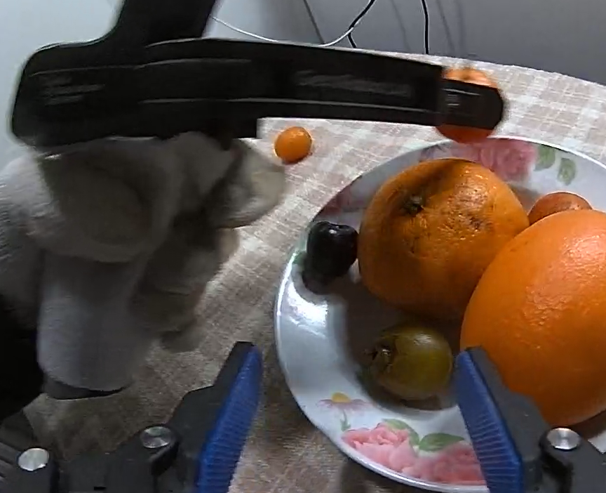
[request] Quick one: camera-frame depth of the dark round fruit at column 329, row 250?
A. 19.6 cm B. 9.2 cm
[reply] A.
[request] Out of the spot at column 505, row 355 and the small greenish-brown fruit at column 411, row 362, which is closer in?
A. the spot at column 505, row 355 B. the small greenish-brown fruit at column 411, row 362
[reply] A.
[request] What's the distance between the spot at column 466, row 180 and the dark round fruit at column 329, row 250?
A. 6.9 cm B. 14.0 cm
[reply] A.
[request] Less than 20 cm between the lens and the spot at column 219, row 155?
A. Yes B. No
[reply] A.
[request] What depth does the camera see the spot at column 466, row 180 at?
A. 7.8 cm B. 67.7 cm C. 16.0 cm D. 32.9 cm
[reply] C.
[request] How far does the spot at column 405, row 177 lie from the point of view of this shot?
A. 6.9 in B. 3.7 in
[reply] A.
